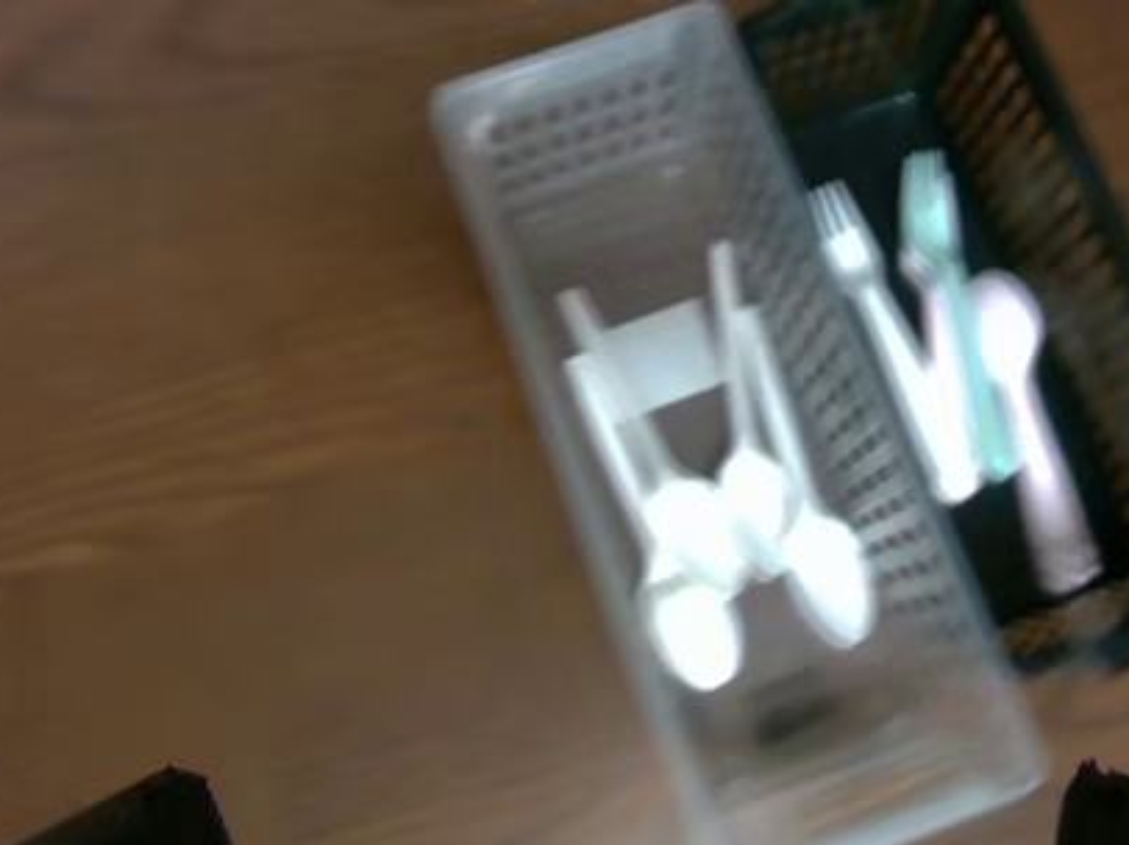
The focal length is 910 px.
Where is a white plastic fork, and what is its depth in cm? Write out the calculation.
Position in the image: (938, 429)
Edges: (827, 184), (969, 495)
Size in pixels = √((969 - 827)² + (495 - 184)²) = 342 px
Physical size ≈ 16.9 cm
Distance = focal length × physical size / size in pixels = 910 × 16.9 / 342 = 45.0 cm
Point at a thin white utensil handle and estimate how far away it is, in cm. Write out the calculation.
Position in the image: (1066, 557)
Edges: (1009, 388), (1076, 588)
Size in pixels = √((1076 - 1009)² + (588 - 388)²) = 211 px
Physical size ≈ 9.9 cm
Distance = focal length × physical size / size in pixels = 910 × 9.9 / 211 = 42.7 cm
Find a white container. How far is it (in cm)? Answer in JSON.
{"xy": [857, 746], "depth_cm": 40.9}
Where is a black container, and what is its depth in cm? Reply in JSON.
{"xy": [899, 79], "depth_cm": 44.4}
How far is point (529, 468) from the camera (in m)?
0.430
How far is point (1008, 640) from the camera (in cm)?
38.1
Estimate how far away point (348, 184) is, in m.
0.452
